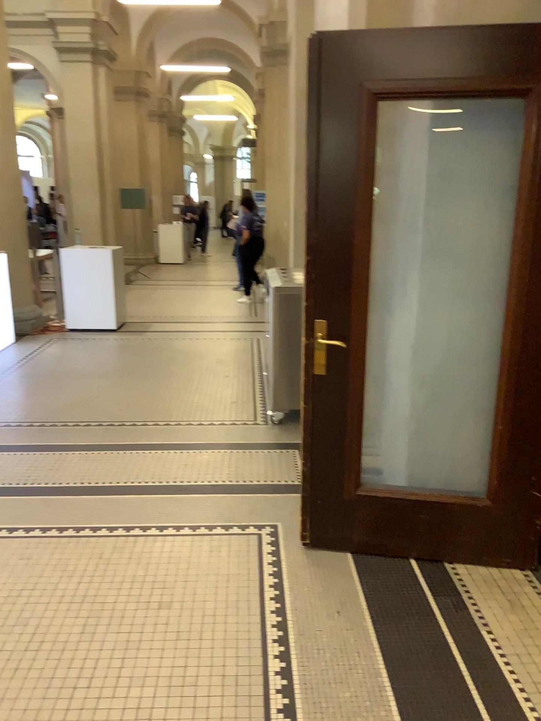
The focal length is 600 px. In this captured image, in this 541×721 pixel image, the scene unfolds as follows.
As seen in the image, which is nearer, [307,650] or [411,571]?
[307,650]

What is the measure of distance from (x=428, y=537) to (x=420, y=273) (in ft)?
3.87

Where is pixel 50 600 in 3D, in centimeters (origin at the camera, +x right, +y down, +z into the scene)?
(-88, 97, 241)

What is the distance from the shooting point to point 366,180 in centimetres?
235

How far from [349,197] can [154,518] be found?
6.01ft

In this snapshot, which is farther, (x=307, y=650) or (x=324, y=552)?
(x=324, y=552)

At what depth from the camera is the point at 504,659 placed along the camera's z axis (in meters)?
2.10

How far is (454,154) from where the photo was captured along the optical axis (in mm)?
2473

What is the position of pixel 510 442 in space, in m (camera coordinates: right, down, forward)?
(0.99, 0.35, 2.50)

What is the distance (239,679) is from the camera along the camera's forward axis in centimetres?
202

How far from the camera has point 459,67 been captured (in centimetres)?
220

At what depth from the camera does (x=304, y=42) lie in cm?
231

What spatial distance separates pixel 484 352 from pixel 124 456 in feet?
7.40

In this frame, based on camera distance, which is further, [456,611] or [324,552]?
[324,552]

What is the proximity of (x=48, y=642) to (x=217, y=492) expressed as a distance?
50.0 inches

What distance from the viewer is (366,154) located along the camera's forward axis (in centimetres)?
232

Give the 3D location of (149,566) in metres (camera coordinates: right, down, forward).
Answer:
(-0.54, 0.91, 2.64)

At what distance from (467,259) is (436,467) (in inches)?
38.7

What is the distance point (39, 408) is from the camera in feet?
15.0

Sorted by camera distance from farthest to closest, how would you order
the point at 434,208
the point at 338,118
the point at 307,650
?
1. the point at 434,208
2. the point at 338,118
3. the point at 307,650

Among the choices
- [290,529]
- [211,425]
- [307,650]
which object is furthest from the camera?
[211,425]

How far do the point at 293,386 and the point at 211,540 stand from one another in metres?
1.40

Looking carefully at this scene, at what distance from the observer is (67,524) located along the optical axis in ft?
9.75
